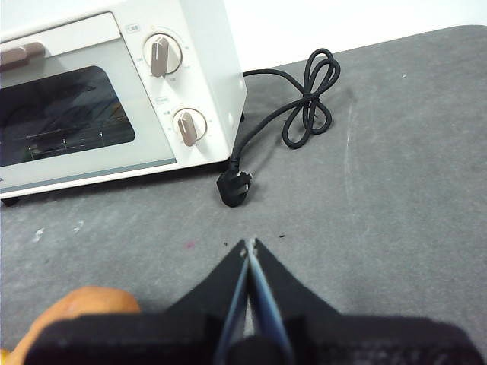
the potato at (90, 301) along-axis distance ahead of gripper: 64 mm
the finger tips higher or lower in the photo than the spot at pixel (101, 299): Higher
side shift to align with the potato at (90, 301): Left 102 mm
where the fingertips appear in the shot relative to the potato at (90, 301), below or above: Above
